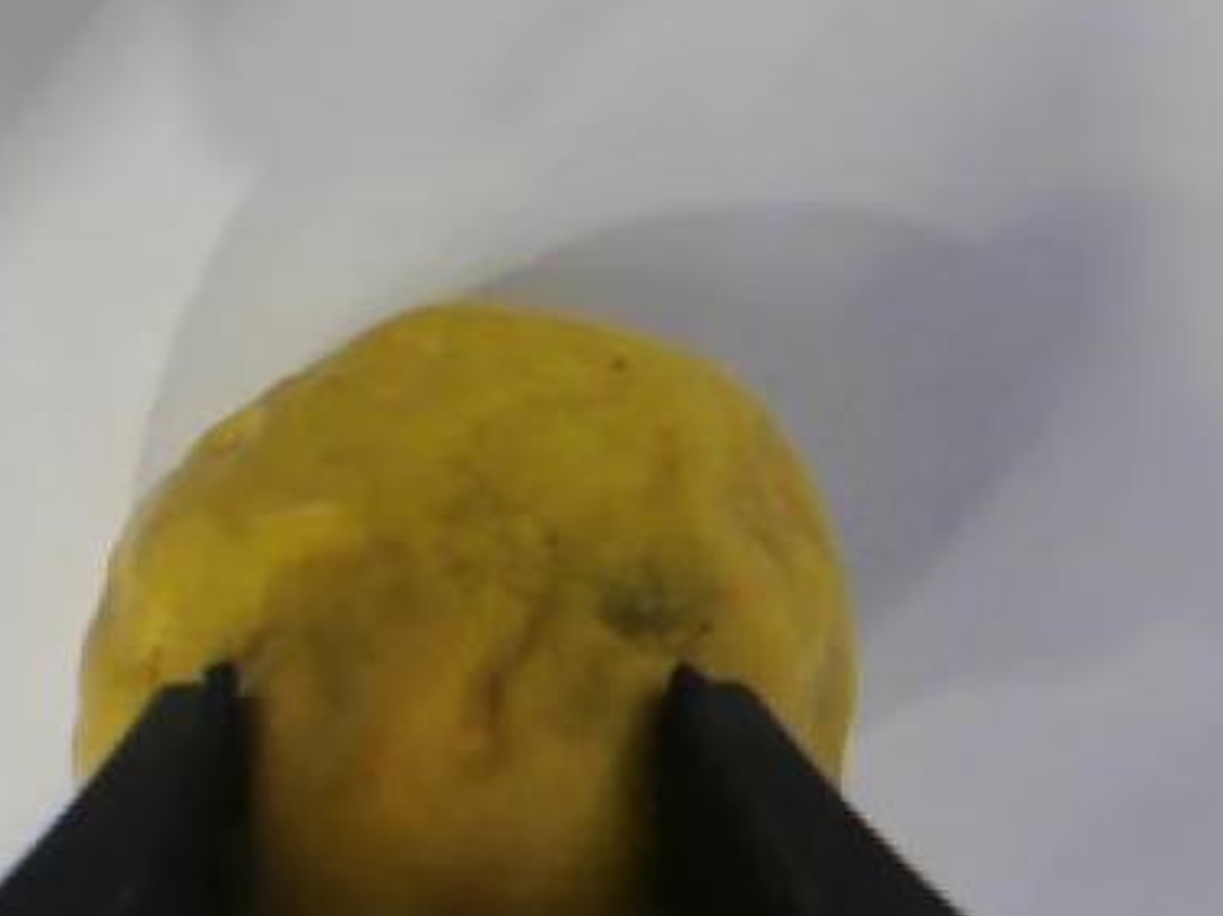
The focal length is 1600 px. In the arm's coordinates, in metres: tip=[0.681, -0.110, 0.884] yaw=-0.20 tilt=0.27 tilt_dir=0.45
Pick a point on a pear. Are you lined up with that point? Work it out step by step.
Pear: at (471, 663)
Where the gripper would land: (445, 791)
Error right in the image ≈ 0.001 m
Error up in the image ≈ 0.011 m
Image right, in the arm's axes = (cos(yaw), sin(yaw)) = (cos(-0.20), sin(-0.20)) = (0.980, -0.199)
Image up, in the arm's axes = (-sin(yaw), cos(yaw)) = (0.199, 0.980)
Move = error right * image right + error up * image up = 0.001 * (0.980, -0.199) + 0.011 * (0.199, 0.980) = (0.003, 0.011) m
New position = tip + move = (0.681, -0.110) + (0.003, 0.011) = (0.684, -0.099) m
Length of the move = sqrt(0.003^2 + 0.011^2) = 0.011 m
Lined up (within 0.02 m)? 0.011 < 0.02, so yes
